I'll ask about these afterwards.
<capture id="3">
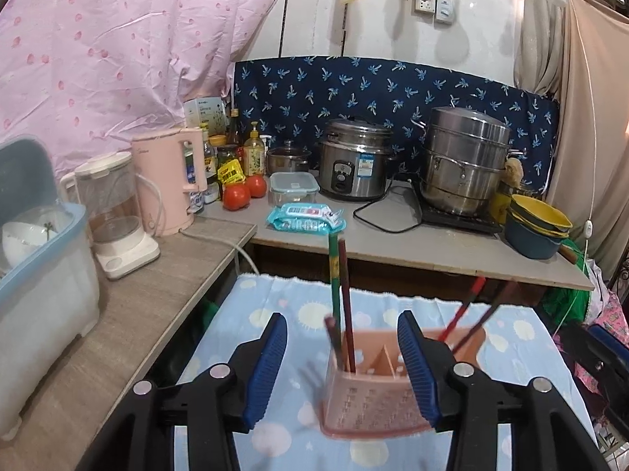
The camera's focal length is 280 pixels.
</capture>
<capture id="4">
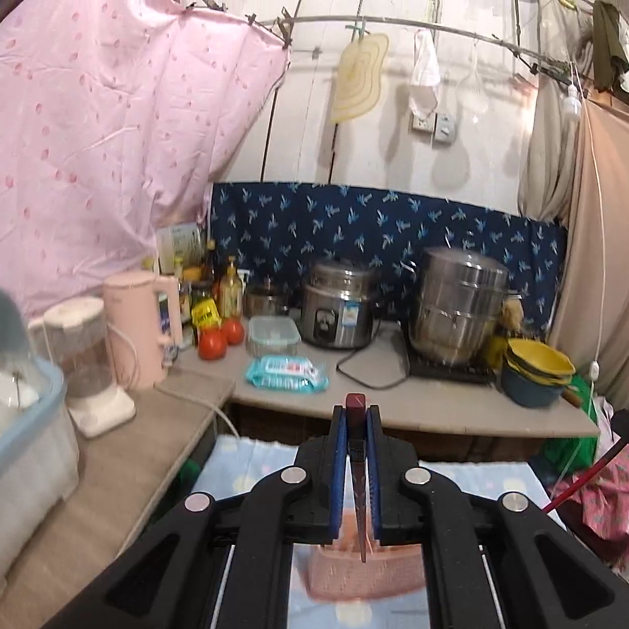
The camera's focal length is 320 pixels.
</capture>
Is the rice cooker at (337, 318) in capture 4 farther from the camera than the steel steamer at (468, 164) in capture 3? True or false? true
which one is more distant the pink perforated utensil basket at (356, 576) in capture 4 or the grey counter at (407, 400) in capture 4 the grey counter
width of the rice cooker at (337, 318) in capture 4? 21.6 centimetres
